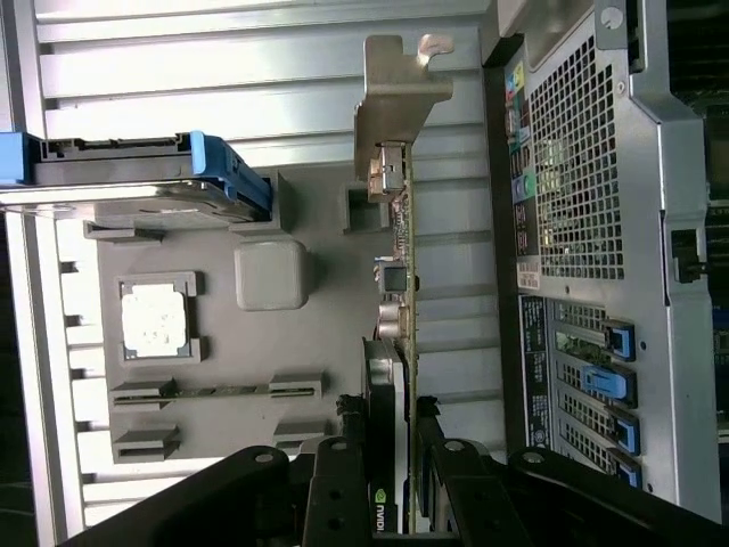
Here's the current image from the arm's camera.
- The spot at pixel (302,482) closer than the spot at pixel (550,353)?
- yes
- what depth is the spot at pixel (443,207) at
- roughly 330 millimeters
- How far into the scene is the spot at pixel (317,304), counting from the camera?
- roughly 329 millimeters
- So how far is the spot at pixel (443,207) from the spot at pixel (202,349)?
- roughly 201 millimeters
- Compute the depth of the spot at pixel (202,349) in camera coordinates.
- roughly 316 millimeters
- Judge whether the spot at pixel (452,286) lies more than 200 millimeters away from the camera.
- yes
